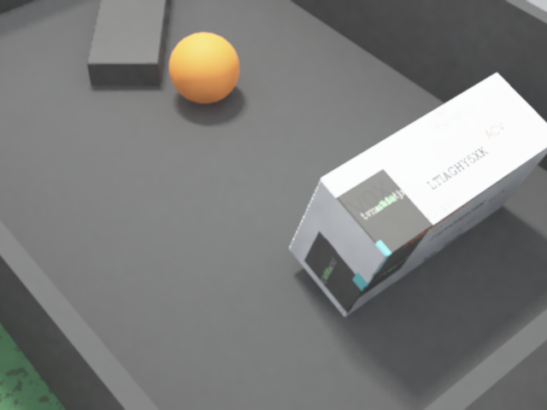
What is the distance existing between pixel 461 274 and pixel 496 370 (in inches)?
7.65

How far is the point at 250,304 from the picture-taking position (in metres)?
0.57

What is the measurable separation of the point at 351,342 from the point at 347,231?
0.08m

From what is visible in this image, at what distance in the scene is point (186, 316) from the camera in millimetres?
568

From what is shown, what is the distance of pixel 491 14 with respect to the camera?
2.080 feet

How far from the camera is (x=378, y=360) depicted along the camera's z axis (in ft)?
1.79

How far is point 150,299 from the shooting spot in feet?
1.90

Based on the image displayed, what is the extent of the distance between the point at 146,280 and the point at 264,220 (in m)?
0.10

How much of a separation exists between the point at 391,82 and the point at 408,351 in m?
0.27

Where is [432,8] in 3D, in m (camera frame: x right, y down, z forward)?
(0.124, -0.154, 0.679)

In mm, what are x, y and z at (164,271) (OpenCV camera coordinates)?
(-75, 45, 595)

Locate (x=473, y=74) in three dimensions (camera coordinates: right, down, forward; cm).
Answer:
(15.7, -10.2, 67.7)

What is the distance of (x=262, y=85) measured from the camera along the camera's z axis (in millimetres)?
735

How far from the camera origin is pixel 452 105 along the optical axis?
1.826 feet

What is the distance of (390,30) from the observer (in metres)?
0.73

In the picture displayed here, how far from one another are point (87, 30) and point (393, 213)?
0.41m

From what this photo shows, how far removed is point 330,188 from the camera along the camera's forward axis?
0.51 m
